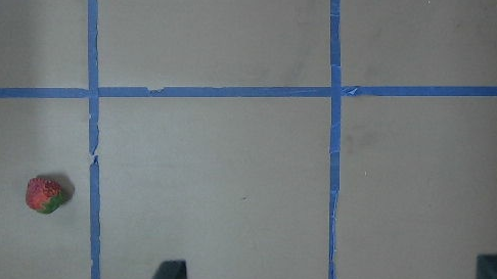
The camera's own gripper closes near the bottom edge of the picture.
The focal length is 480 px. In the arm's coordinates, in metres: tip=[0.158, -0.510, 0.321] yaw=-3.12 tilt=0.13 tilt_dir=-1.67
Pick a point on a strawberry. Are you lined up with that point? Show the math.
Strawberry: at (44, 195)
Where the gripper would land: (304, 161)
Gap right in the picture ~ -0.250 m
Gap up in the picture ~ -0.025 m
Picture right, in the arm's axes = (cos(yaw), sin(yaw)) = (cos(-3.12), sin(-3.12)) = (-1.000, -0.022)
Picture up, in the arm's axes = (-sin(yaw), cos(yaw)) = (0.022, -1.000)
Move = gap right * picture right + gap up * picture up = -0.250 * (-1.000, -0.022) + (-0.025) * (0.022, -1.000) = (0.249, 0.030) m
Goal = tip + move = (0.158, -0.510) + (0.249, 0.030) = (0.407, -0.480) m
Length of the move = sqrt(0.249**2 + 0.030**2) = 0.251 m
Lined up (within 0.02 m)? 0.251 >= 0.02, so no
